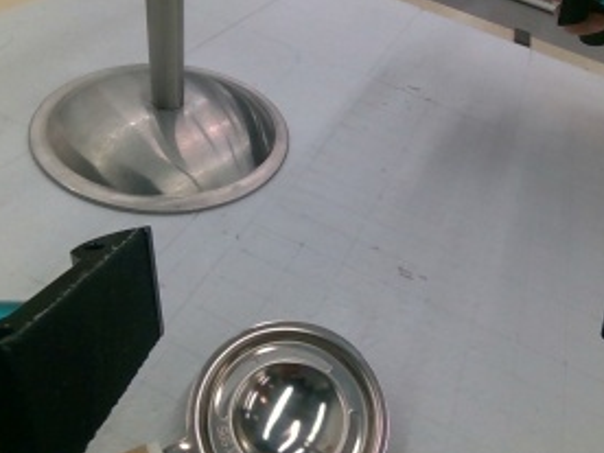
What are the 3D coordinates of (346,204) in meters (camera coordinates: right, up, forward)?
(0.027, 0.013, 0.278)

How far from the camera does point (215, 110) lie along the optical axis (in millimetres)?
307

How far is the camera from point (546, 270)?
0.266 m

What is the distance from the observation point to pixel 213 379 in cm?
17.8

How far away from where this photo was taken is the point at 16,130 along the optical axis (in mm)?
275

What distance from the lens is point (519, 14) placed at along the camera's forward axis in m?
2.428

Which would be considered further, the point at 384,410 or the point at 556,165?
the point at 556,165

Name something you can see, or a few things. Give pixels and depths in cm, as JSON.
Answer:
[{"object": "ladle", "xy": [287, 408], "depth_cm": 17.2}]

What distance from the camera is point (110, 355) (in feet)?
0.262

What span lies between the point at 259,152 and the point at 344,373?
153mm

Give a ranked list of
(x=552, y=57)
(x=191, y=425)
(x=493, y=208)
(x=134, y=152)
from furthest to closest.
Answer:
1. (x=552, y=57)
2. (x=493, y=208)
3. (x=134, y=152)
4. (x=191, y=425)

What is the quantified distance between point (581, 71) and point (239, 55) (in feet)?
1.201

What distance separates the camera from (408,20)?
48.8cm

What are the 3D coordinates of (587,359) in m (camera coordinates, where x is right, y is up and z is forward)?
(0.142, -0.067, 0.227)

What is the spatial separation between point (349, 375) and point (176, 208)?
124mm

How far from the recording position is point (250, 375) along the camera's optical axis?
18.1cm

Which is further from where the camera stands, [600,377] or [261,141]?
[261,141]
